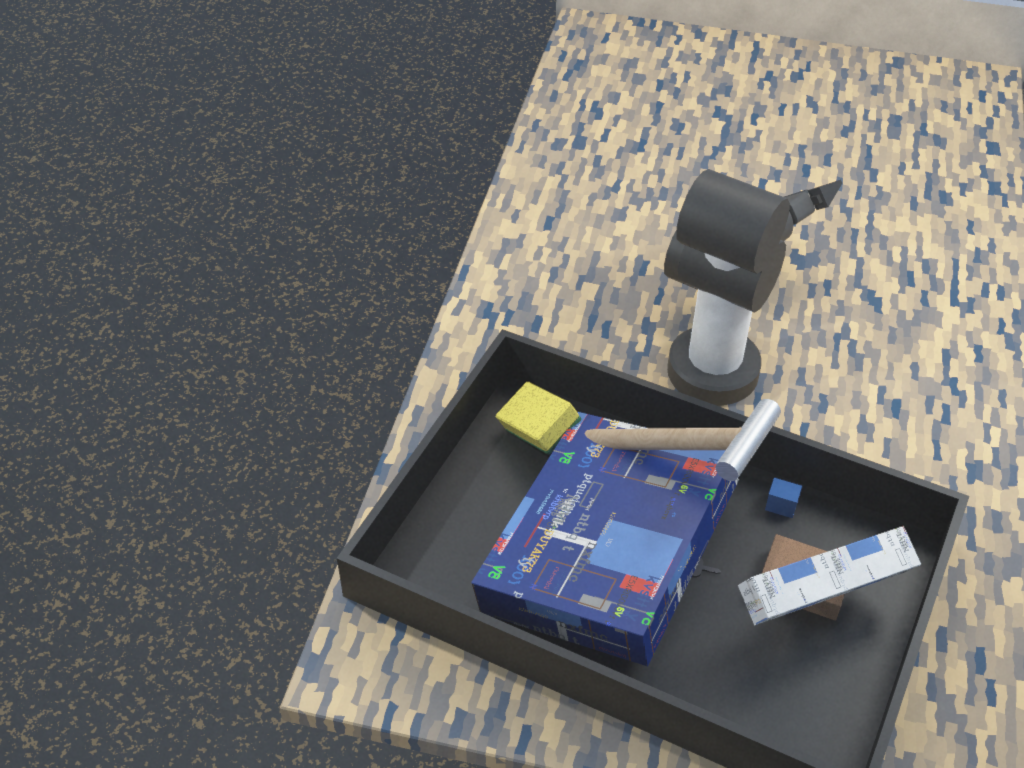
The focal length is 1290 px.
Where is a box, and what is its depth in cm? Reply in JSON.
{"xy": [605, 543], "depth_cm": 142.1}
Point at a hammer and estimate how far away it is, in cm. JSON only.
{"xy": [700, 439], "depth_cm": 143.3}
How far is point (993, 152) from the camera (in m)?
2.034
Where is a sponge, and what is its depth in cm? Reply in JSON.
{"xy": [538, 417], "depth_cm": 156.4}
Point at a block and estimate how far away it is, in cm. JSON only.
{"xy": [783, 497], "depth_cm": 152.1}
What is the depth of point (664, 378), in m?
1.698
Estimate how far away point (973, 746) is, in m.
1.342
